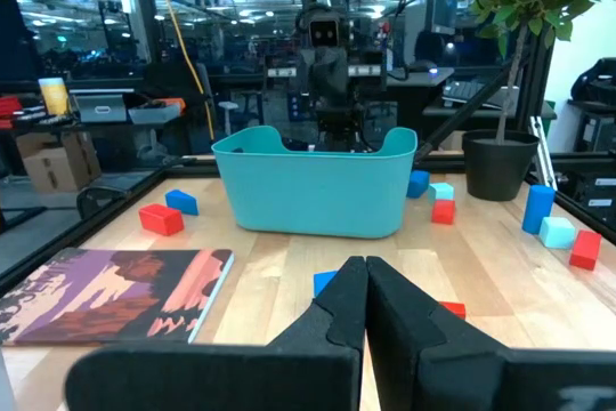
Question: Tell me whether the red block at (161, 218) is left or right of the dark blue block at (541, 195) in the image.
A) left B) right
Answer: A)

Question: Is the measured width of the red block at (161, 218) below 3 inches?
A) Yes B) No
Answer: A)

